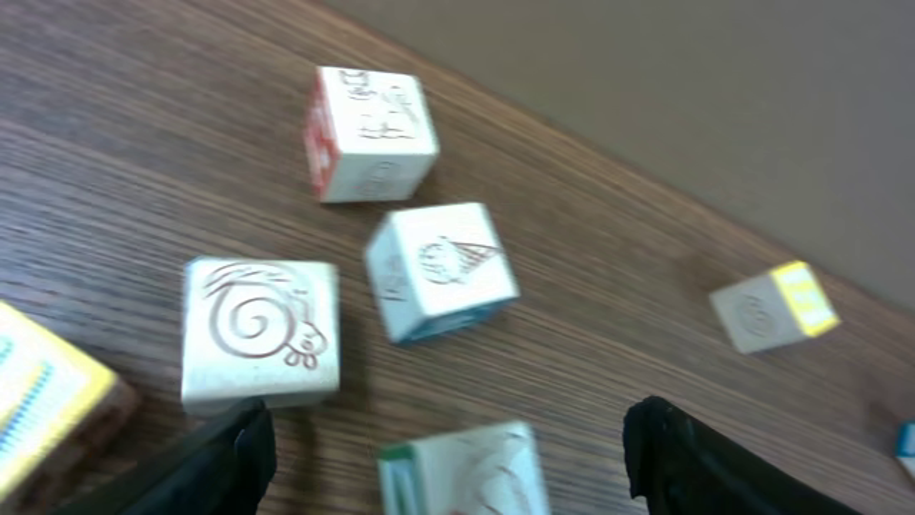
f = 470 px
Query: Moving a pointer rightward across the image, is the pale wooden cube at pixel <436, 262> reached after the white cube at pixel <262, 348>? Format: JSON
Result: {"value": "yes"}
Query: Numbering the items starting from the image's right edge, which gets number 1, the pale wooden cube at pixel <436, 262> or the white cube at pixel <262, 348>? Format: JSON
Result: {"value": "the pale wooden cube"}
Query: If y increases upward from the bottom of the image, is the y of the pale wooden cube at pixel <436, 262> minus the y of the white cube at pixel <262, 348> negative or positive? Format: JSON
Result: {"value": "positive"}
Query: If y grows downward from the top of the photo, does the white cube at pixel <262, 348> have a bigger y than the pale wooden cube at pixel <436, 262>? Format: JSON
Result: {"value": "yes"}
